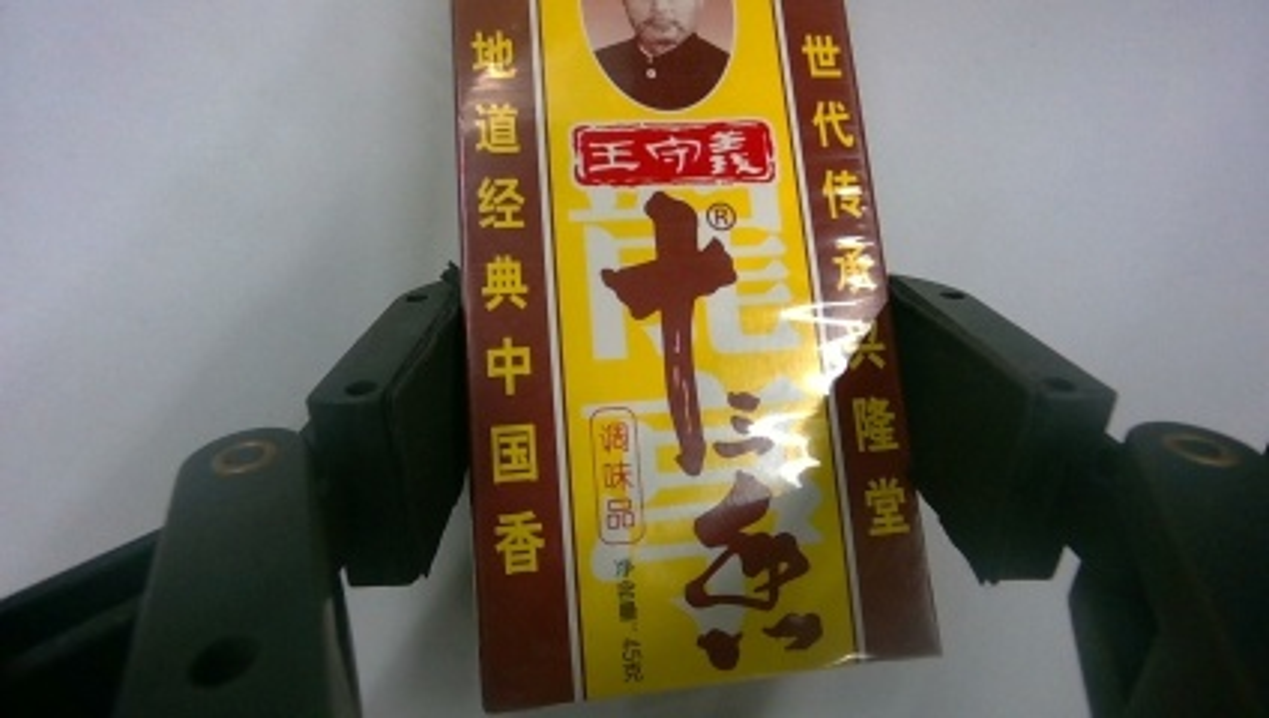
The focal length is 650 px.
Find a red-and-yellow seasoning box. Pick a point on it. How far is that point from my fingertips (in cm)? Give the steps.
Where the fingertips would meet: at (693, 396), depth ~ 11.2 cm
Red-and-yellow seasoning box: at (698, 522), depth ~ 7.4 cm
Forward = object depth - fingertip depth = 7.4 - 11.2 = -3.8 cm
Right of the fingertips ~ -0.3 cm
Down from the fingertips ~ 1.2 cm
Total distance = sqrt(forward**2 + right**2 + down**2) = sqrt((-3.8)**2 + (-0.3)**2 + 1.2**2) = 4.0 cm
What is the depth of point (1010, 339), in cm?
7.0
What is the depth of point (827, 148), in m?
0.085
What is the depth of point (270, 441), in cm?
6.1
